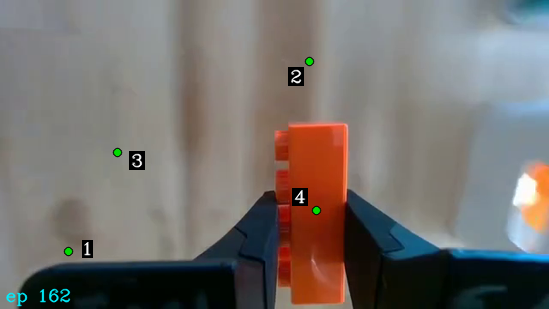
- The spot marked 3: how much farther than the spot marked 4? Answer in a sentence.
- Measured from the camera, the spot marked 3 sits behind the spot marked 4 by 7.5 cm.
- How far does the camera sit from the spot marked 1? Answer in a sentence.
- The spot marked 1 appears at a camera distance of 17.1 cm.
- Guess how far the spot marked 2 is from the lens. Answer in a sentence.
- Relative to the camera, the spot marked 2 sits at a depth of 18.1 cm.
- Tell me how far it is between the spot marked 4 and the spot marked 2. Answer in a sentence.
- The direct distance between the spot marked 4 and the spot marked 2 works out to 12.0 cm.
